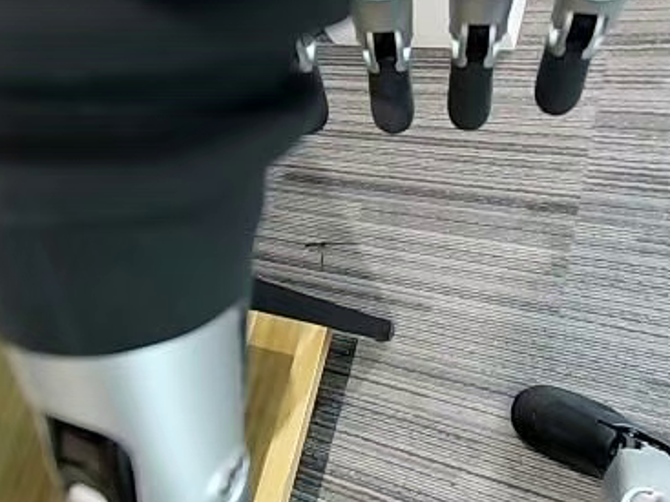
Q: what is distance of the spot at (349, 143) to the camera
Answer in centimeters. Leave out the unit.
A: 70
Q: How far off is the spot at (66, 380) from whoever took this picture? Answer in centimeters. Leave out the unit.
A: 6
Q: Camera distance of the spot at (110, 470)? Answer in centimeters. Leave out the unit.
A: 7
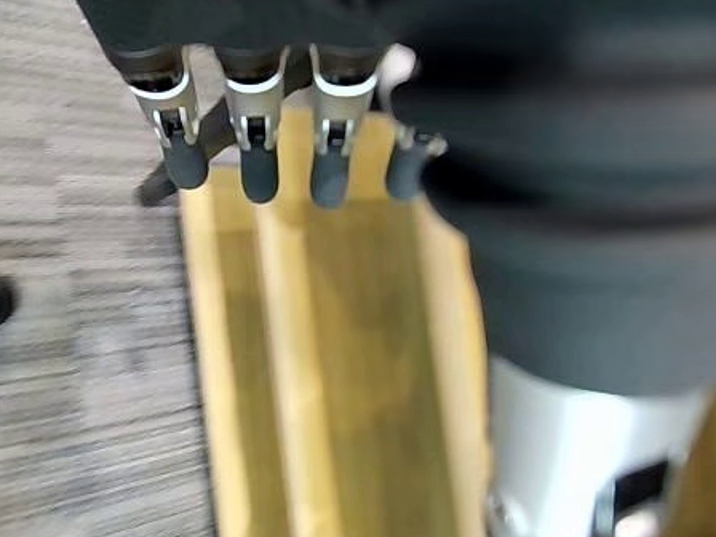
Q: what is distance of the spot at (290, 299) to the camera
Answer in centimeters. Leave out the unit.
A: 38
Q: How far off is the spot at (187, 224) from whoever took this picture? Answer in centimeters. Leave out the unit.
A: 53
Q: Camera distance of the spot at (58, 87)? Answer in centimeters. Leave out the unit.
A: 55
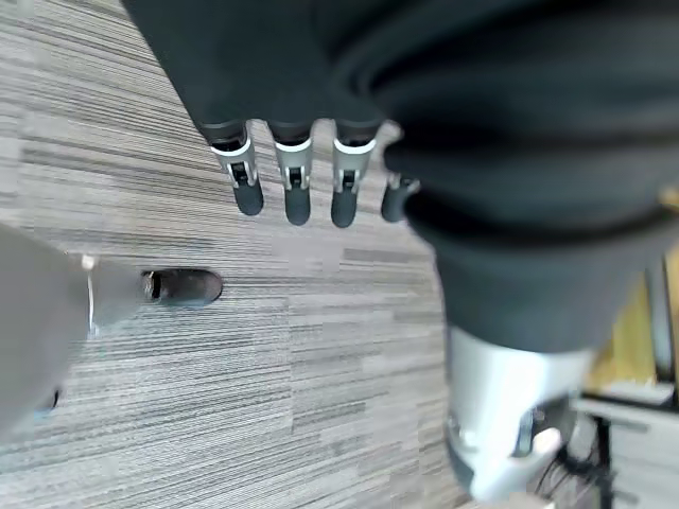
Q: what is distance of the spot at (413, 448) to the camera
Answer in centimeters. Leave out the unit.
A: 84
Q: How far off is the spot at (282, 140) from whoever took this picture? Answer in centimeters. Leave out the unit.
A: 12
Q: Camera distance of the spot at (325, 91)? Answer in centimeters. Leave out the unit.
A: 7
